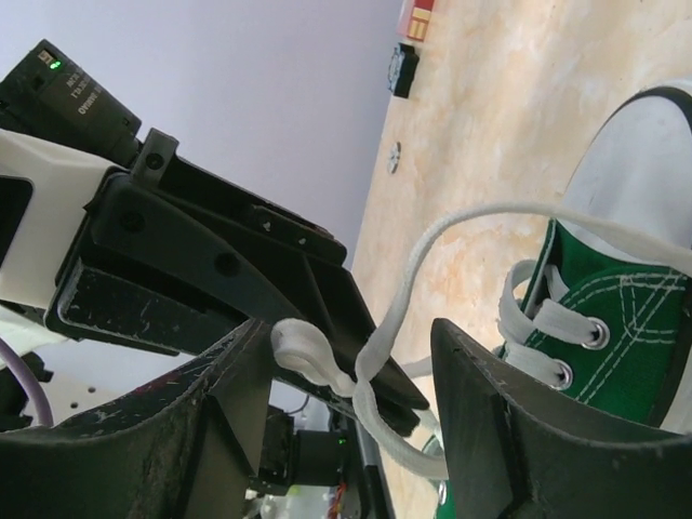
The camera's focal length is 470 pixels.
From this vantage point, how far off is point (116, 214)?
~0.150 metres

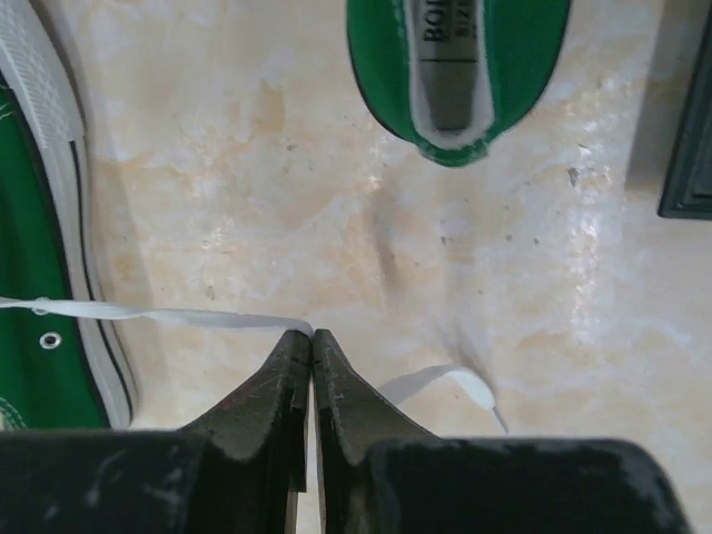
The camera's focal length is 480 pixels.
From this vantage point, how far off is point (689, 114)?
~0.152 metres

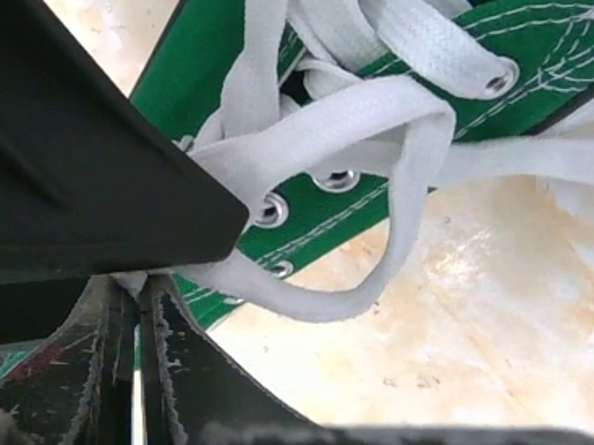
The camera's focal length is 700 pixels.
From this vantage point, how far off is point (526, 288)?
~0.206 metres

